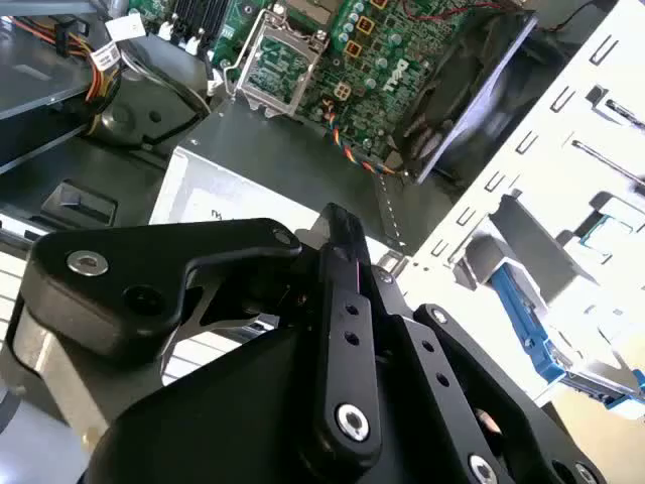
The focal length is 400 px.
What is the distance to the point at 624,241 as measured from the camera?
1.307 ft

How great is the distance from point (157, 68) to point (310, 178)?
174 mm

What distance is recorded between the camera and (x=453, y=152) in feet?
0.670

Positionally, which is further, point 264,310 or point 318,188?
point 318,188

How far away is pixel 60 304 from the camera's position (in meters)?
0.064

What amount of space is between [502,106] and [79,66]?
30.5 cm

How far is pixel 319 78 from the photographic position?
0.317m

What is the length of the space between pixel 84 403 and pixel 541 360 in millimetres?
312

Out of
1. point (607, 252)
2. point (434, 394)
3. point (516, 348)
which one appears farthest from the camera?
point (516, 348)

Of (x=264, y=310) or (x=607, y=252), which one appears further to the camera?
(x=607, y=252)

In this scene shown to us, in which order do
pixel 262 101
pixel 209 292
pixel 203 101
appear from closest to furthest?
pixel 209 292 → pixel 262 101 → pixel 203 101

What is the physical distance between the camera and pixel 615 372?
0.318 m

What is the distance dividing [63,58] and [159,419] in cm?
34.4

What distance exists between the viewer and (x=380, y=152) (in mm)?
349

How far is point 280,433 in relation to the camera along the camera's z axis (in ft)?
0.206

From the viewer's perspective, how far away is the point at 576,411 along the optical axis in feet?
6.070

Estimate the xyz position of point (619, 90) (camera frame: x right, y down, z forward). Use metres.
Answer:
(0.246, -0.125, 0.326)

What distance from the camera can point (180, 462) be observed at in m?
0.052

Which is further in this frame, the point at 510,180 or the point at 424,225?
the point at 424,225

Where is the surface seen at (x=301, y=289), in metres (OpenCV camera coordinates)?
(-0.005, 0.014, 0.111)

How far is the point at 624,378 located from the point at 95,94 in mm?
463

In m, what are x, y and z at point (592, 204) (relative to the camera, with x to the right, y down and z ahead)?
(0.260, -0.035, 0.379)

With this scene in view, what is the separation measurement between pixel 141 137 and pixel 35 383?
0.325m
